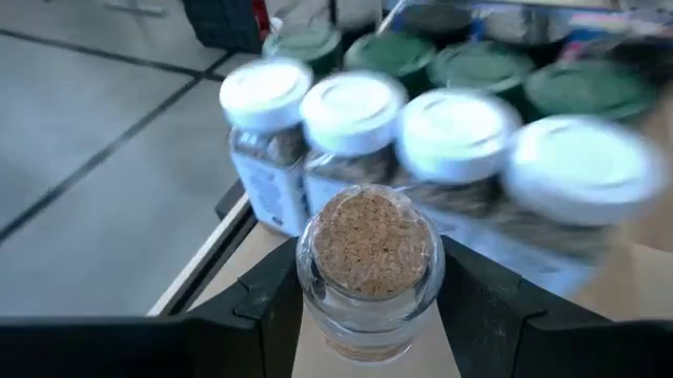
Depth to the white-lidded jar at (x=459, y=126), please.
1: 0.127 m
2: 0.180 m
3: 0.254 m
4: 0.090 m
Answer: 1
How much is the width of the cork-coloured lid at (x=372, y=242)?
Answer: 0.030 m
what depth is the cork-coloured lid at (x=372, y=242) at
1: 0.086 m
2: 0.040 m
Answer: 1
